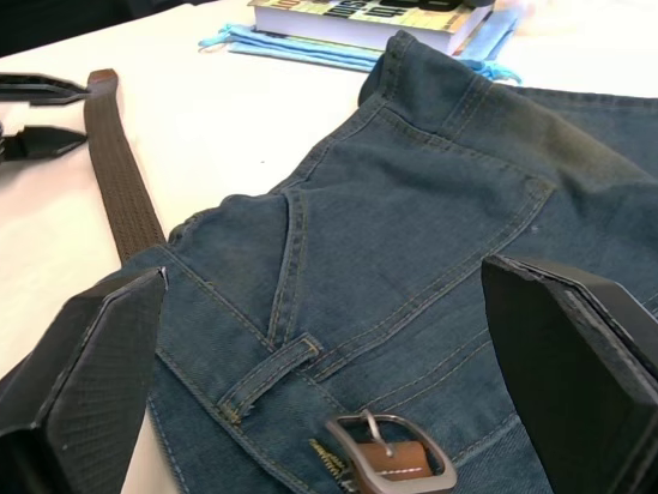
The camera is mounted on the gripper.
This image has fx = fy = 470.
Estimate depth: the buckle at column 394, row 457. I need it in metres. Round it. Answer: About 0.17 metres from the camera.
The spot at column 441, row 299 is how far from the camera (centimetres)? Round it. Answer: About 24 centimetres from the camera.
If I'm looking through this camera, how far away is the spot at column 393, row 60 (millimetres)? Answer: It's roughly 344 millimetres from the lens.
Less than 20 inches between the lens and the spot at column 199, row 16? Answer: No
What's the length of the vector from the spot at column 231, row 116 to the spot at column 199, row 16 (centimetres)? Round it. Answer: I'd say 28 centimetres.
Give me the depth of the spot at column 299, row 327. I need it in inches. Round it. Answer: Looks like 9 inches.
